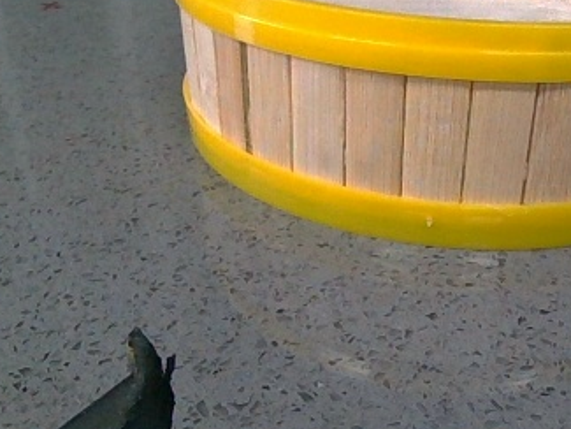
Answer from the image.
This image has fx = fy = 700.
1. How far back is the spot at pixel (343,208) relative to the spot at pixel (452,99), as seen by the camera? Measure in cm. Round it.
About 3 centimetres further away.
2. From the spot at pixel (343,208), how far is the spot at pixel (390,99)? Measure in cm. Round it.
It comes to 4 centimetres.
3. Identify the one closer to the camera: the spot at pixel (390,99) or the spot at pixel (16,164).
The spot at pixel (390,99) is the nearer one.
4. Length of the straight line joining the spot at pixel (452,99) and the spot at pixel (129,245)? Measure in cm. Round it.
They're about 10 centimetres apart.
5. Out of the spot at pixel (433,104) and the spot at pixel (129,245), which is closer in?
The spot at pixel (433,104) is the nearer one.
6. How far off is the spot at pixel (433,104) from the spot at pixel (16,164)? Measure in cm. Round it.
About 16 centimetres, straight-line.
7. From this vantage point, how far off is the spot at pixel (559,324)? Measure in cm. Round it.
Around 17 centimetres.
